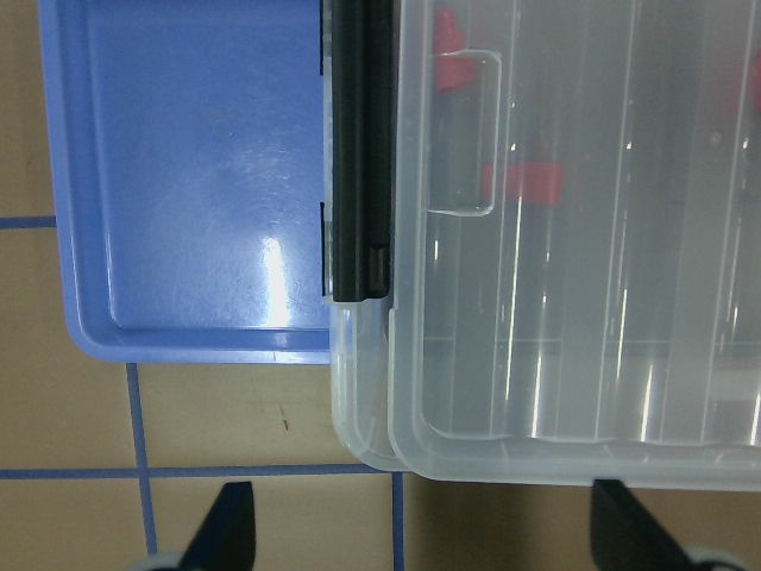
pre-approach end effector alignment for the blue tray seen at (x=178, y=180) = 0.187 m to the left and 0.116 m up
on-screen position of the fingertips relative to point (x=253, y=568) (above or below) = above
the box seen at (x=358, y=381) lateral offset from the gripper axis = 0.027 m to the left
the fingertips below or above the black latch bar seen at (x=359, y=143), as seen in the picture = below
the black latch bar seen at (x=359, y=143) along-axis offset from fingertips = 0.146 m
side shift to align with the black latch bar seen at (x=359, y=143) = 0.025 m to the left
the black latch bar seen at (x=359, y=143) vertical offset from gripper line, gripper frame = 0.120 m up
